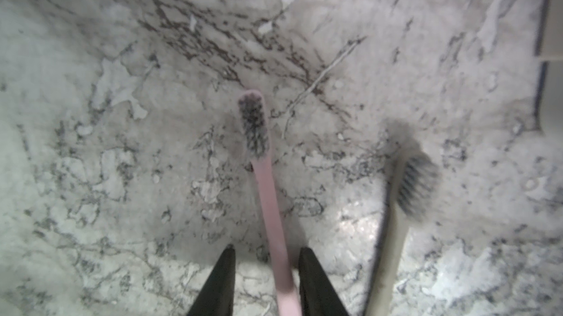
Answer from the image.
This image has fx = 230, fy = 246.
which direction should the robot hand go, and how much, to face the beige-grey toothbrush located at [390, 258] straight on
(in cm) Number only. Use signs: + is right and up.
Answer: [5.0, 0.7]
